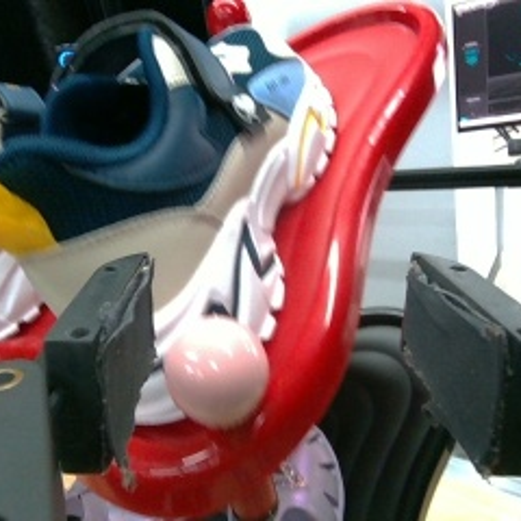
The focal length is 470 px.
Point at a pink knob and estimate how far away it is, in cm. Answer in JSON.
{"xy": [215, 372], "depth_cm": 12.8}
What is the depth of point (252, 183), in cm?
19.0
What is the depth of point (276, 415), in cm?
14.4
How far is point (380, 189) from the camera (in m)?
0.20
